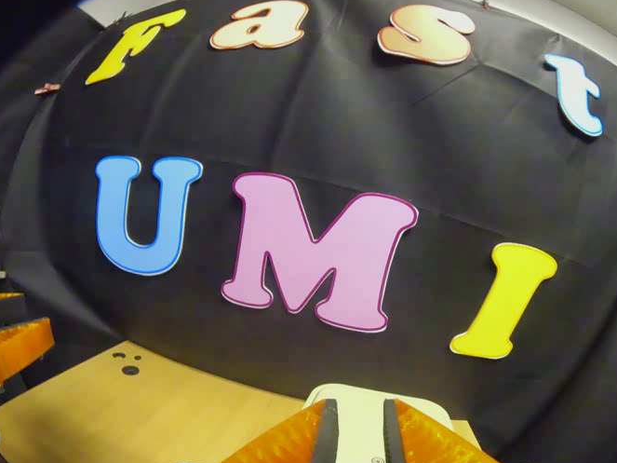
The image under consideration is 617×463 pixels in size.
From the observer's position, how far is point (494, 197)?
0.49 metres

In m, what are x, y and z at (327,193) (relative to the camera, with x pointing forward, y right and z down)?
(0.550, 0.032, -0.079)

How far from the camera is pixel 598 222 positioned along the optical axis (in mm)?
434

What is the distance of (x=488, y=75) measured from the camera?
0.46 m

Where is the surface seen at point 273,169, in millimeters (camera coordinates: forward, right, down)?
(563, -69, -135)

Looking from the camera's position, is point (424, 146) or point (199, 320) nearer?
point (424, 146)

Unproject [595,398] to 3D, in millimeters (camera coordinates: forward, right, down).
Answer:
(356, 668, 426)

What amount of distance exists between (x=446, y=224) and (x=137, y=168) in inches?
26.51

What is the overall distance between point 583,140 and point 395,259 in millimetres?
534

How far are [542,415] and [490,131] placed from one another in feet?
2.73

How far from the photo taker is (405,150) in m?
0.52

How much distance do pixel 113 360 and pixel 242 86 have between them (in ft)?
2.90

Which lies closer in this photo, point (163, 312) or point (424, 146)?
point (424, 146)

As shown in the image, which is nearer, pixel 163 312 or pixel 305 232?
pixel 305 232

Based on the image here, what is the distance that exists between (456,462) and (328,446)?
48 millimetres

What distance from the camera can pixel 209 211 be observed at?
0.60m

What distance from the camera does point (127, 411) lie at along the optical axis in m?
0.49

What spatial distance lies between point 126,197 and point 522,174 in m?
0.85

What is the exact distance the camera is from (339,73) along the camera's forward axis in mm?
522

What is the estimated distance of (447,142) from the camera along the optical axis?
50.0 cm

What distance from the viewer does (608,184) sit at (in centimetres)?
41.9
